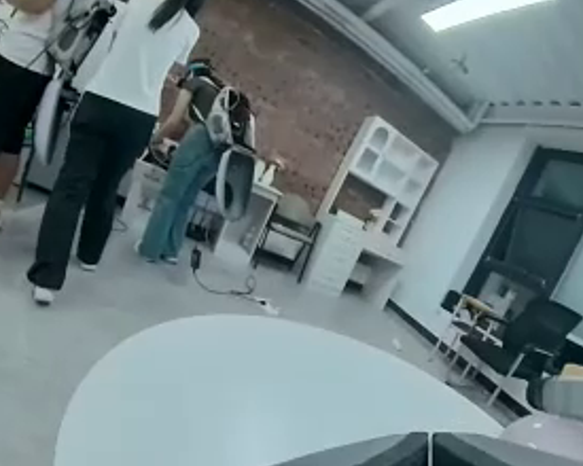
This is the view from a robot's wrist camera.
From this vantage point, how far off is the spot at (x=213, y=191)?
Roughly 3.42 meters
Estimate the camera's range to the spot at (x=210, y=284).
Roughly 2.42 meters
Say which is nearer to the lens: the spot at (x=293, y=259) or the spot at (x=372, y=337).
The spot at (x=372, y=337)
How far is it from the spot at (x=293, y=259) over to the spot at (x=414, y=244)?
Roughly 1.54 meters
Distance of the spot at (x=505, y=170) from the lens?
Roughly 3.04 meters
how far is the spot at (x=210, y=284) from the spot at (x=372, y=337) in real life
Roughly 1.36 meters
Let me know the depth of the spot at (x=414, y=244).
Roughly 3.93 meters
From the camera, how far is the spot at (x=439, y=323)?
Roughly 3.12 meters
